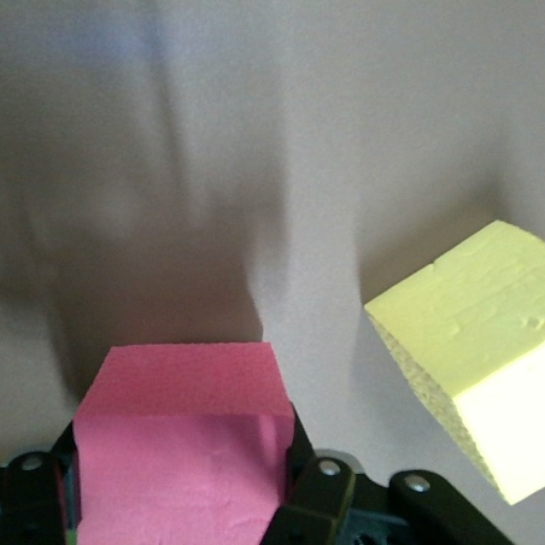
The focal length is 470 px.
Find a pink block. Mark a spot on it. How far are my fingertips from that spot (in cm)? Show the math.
Where the fingertips would meet: at (190, 437), depth ≈ 16.4 cm
Pink block: at (185, 425), depth ≈ 12.4 cm
Forward = object depth - fingertip depth = 12.4 - 16.4 = -4.0 cm
Right of the fingertips ≈ 0.1 cm
Down from the fingertips ≈ -1.8 cm
Distance = √(forward² + right² + down²) = √((-4.0)² + 0.1² + (-1.8)²) = 4.4 cm
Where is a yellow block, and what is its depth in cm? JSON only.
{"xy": [490, 330], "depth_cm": 14.3}
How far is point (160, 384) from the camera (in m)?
0.145
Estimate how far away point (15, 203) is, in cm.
15.0
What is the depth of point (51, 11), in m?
0.131
